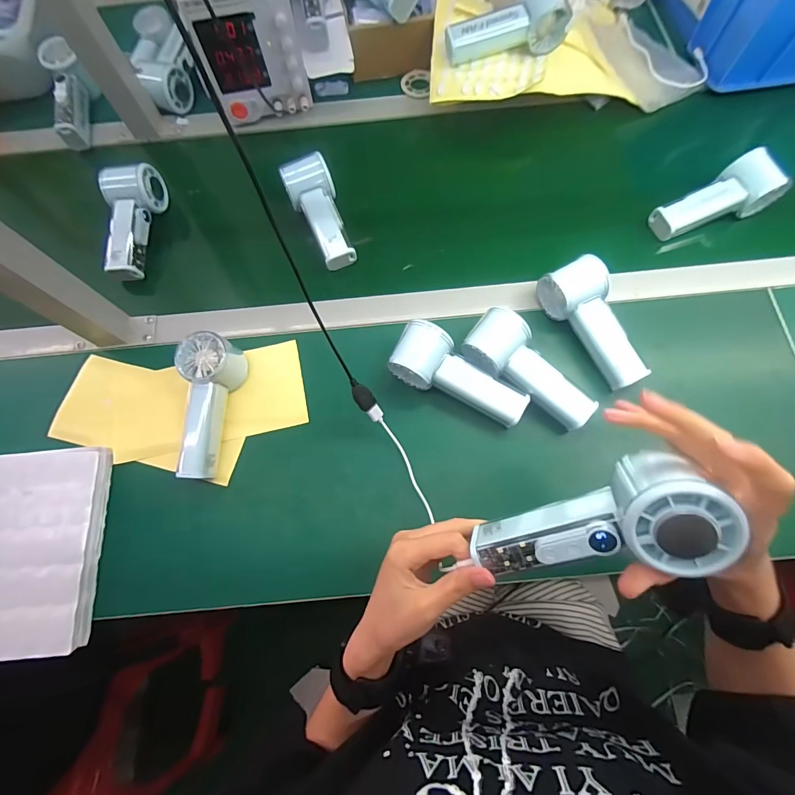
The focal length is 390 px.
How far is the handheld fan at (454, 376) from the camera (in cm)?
41.6
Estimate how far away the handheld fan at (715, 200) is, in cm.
48.2
